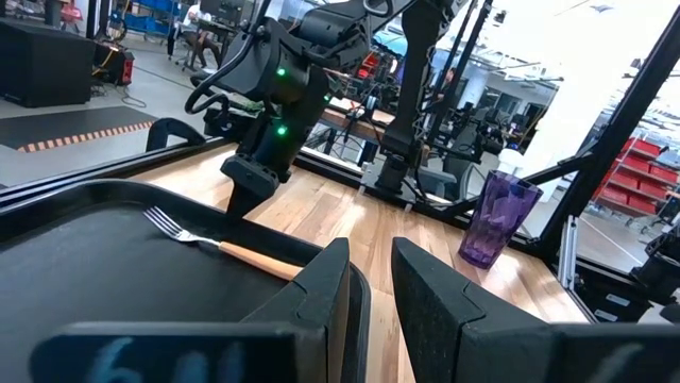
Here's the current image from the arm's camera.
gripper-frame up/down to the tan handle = 6.1 inches down
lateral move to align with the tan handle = 3.3 inches left
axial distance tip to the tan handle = 9.5 inches
